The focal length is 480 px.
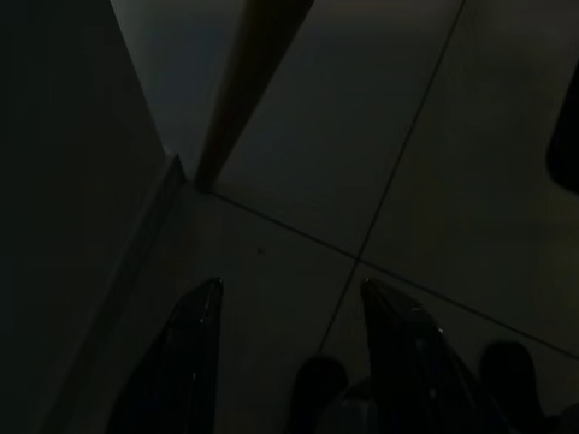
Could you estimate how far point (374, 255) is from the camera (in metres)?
0.697

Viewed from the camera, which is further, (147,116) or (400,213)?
(400,213)

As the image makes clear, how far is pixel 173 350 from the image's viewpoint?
0.079 metres

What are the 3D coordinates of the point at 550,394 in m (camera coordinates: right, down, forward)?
(0.355, 0.243, 0.673)

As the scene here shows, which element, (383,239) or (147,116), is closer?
(147,116)

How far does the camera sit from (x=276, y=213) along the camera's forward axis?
2.314ft

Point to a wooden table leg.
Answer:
(264, 47)

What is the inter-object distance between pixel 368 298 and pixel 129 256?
1.803ft

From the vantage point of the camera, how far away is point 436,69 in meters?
0.802

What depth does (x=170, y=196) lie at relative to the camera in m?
0.679

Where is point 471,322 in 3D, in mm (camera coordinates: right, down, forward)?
(251, 147, 684)

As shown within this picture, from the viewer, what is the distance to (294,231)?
0.701m

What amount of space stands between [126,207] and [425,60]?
531 millimetres

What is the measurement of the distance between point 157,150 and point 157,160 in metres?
0.018

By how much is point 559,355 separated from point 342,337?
30.4 cm

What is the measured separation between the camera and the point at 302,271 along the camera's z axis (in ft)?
2.248

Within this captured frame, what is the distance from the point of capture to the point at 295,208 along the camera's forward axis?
0.710 meters
